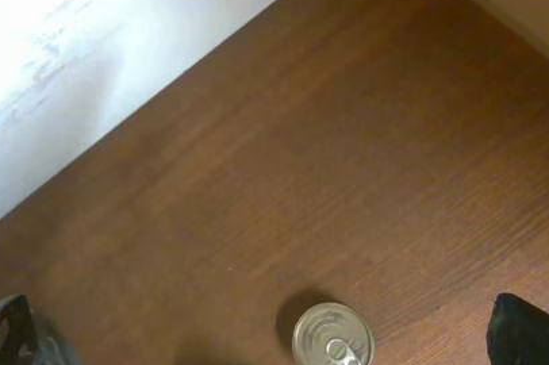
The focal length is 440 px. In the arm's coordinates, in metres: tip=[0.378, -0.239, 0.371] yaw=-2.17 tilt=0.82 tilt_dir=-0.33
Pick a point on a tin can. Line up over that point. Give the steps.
Tin can: pixel (333, 339)
Where the gripper would land: (371, 320)
Gap right in the picture ≈ -0.034 m
Gap up in the picture ≈ -0.019 m
Picture right, in the arm's axes = (cos(yaw), sin(yaw)) = (cos(-2.17), sin(-2.17)) = (-0.564, -0.826)
Picture up, in the arm's axes = (-sin(yaw), cos(yaw)) = (0.826, -0.564)
Move = gap right · picture right + gap up · picture up = -0.034 · (-0.564, -0.826) + (-0.019) · (0.826, -0.564) = (0.003, 0.039) m
Target = tip + move = (0.378, -0.239) + (0.003, 0.039) = (0.381, -0.200) m
Length of the move = √(0.003² + 0.039²) = 0.039 m
Already lined up (within 0.02 m)? 0.039 ≥ 0.02, so no
